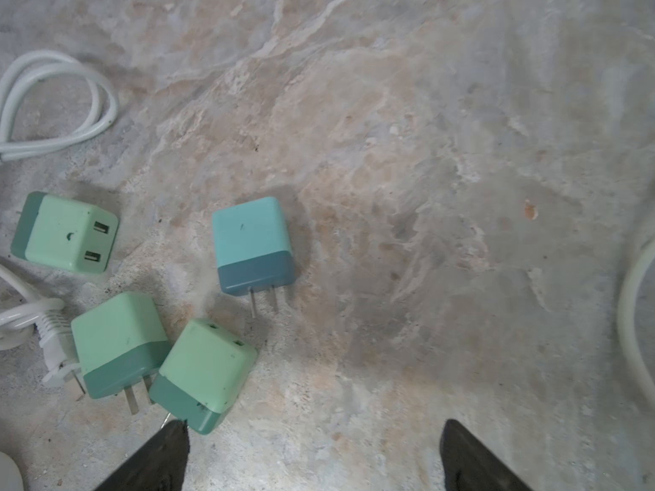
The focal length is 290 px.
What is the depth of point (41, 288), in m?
0.20
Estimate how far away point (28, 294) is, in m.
0.19
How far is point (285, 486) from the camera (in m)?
0.17
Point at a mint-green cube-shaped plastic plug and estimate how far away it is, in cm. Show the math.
Location: (207, 366)
Endpoints: (168, 355), (237, 396)
Apparent size = √((237 − 168)² + (396 − 355)²) = 80 px
Real size ≈ 4.3 cm
Distance from the camera = focal length × real size ÷ apparent size = 290 × 4.3 ÷ 80 = 15.6 cm
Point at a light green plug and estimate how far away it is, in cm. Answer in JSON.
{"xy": [65, 230], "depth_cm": 17.2}
